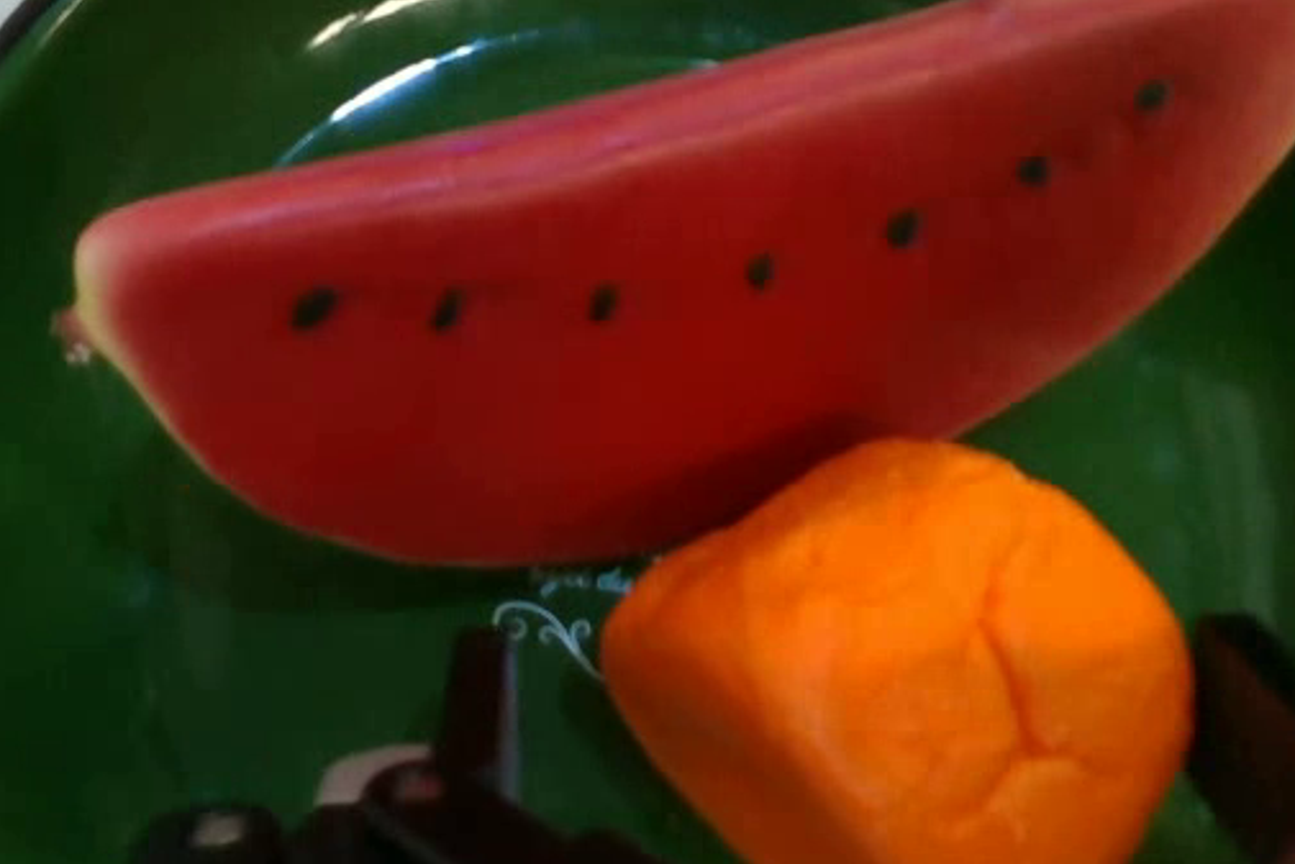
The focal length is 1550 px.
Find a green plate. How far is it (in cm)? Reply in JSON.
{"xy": [73, 647], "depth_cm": 22.1}
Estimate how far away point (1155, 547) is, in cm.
23.6
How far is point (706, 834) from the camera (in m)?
0.221
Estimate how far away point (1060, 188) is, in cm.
18.5
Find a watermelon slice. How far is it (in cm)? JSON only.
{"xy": [555, 332], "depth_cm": 17.6}
